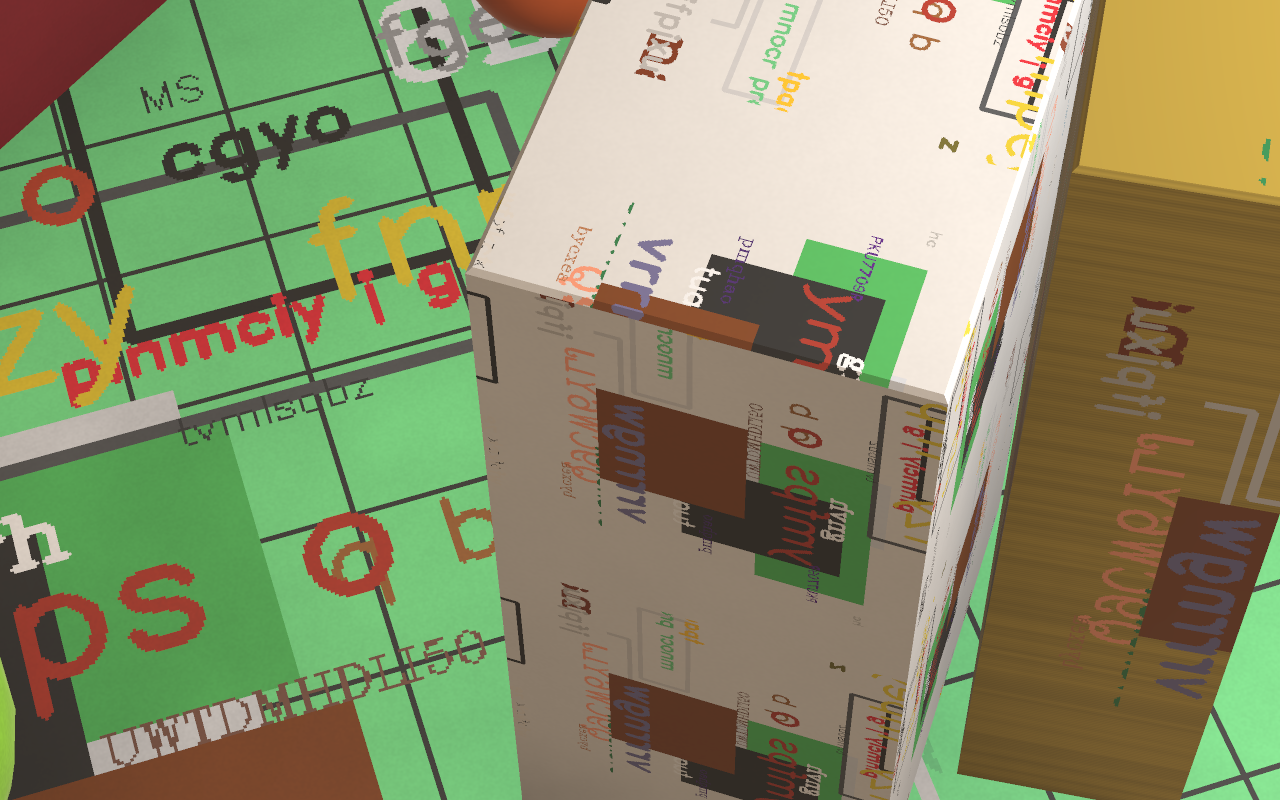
Question: Is the spot at [1200, 687] in excess of 300 millimeters from the lens?
Answer: yes

Question: Is the spot at [648, 153] in excess of 700 millimeters from the lens?
Answer: no

Question: Is the spot at [1012, 377] in excess of 860 millimeters from the lens?
Answer: no

Question: Is the spot at [728, 155] in excess of 500 millimeters from the lens?
Answer: no

Question: Is the spot at [1244, 639] in excess of 300 millimeters from the lens?
Answer: yes

Question: Is the spot at [683, 162] in excess of 300 millimeters from the lens?
Answer: yes

Question: How far does the spot at [4, 434] lie from the point of view of this shot in millimeters?
Answer: about 564 millimeters

Question: Kindly provide the distance between the spot at [683, 162] and the spot at [1200, 687]. Answer in millimeters.
Answer: about 148 millimeters

